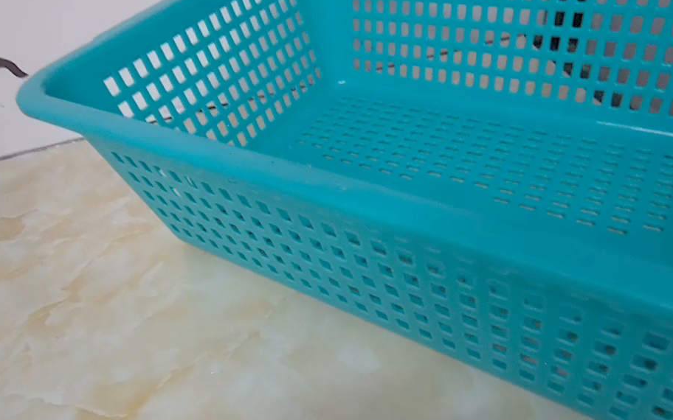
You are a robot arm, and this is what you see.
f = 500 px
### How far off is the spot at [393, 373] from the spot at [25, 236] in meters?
0.274 m

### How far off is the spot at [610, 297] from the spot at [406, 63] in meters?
0.301 m

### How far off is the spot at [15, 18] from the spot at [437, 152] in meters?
0.363 m

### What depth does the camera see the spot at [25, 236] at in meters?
0.342 m

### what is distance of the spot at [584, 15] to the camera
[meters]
0.304 m

